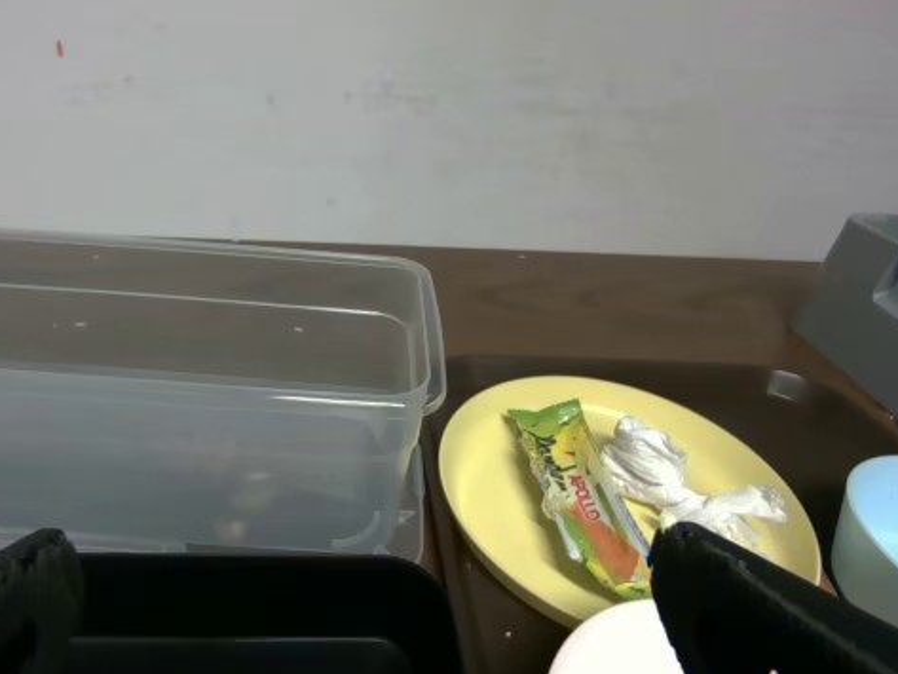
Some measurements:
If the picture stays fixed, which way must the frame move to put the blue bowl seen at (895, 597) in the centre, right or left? right
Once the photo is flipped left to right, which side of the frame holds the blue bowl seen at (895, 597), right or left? left
